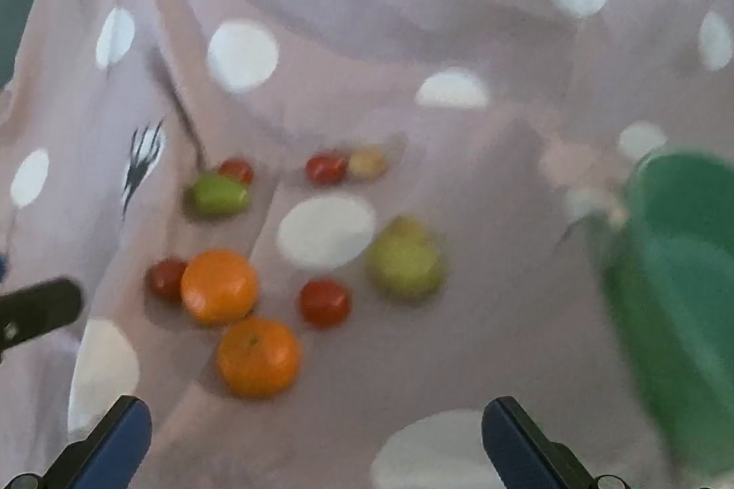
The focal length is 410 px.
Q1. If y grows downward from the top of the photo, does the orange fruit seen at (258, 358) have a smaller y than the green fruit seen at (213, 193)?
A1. No.

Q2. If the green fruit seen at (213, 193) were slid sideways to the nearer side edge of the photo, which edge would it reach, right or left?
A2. Left.

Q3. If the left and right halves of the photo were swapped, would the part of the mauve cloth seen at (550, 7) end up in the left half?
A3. Yes.

